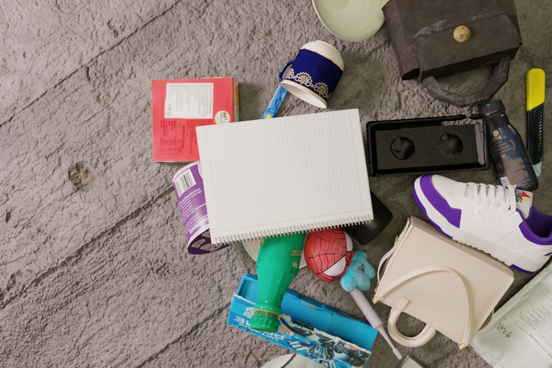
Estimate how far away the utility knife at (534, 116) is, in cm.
80.0
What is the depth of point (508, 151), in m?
0.76
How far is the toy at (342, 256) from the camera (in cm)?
77.8
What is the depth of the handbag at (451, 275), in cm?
77.6
